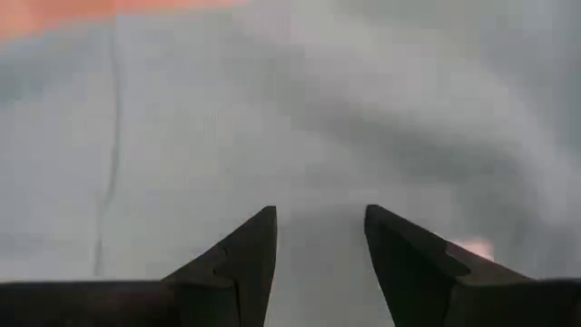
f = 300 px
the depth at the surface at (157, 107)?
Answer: 150 mm
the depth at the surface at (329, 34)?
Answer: 139 mm
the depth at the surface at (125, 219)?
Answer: 140 mm
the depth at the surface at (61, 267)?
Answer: 142 mm
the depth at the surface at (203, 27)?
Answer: 154 mm
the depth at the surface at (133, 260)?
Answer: 135 mm
